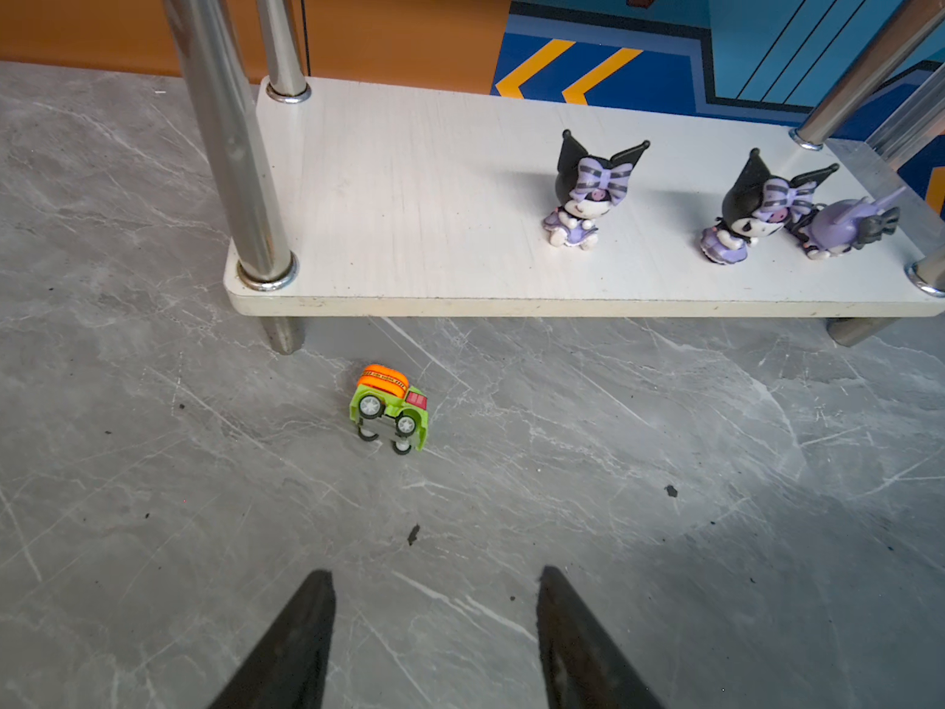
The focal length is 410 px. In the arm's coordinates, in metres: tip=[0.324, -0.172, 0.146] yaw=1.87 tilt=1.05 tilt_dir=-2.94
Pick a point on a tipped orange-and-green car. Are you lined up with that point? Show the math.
Tipped orange-and-green car: pixel (389, 410)
Spot straight below the gripper: (386, 619)
Offset right in the image ≈ -0.006 m
Offset up in the image ≈ 0.093 m
Image right, in the arm's axes = (cos(yaw), sin(yaw)) = (cos(1.87), sin(1.87)) = (-0.295, 0.956)
Image up, in the arm's axes = (-sin(yaw), cos(yaw)) = (-0.956, -0.295)
Move = offset right × image right + offset up × image up = -0.006 × (-0.295, 0.956) + 0.093 × (-0.956, -0.295) = (-0.087, -0.033) m
New position = tip + move = (0.324, -0.172) + (-0.087, -0.033) = (0.237, -0.205) m
Length of the move = √((-0.087)² + (-0.033)²) = 0.093 m
Lined up (within 0.02 m)? 0.093 ≥ 0.02, so no
